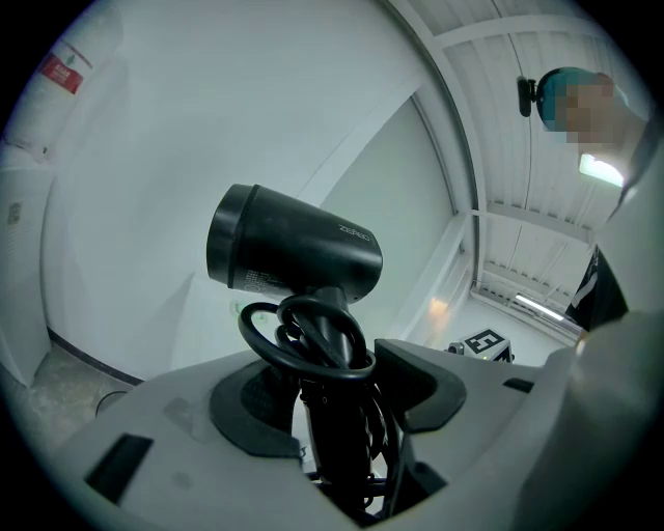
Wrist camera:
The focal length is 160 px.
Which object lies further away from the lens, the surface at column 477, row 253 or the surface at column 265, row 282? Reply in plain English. Seen from the camera, of the surface at column 477, row 253 and the surface at column 265, row 282 the further one is the surface at column 477, row 253.
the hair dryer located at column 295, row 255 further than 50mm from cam Yes.
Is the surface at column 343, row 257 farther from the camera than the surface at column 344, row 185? No.
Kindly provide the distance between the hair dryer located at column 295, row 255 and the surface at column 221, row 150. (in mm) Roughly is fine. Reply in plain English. In the real scene, the hair dryer located at column 295, row 255 and the surface at column 221, row 150 are separated by 531mm, point to point.
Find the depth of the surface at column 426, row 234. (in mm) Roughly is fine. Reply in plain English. The camera sees the surface at column 426, row 234 at a depth of 1496mm.
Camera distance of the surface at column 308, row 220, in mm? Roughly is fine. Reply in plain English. The depth of the surface at column 308, row 220 is 106mm.
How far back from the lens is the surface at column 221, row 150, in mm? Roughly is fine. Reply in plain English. In this image, the depth of the surface at column 221, row 150 is roughly 354mm.
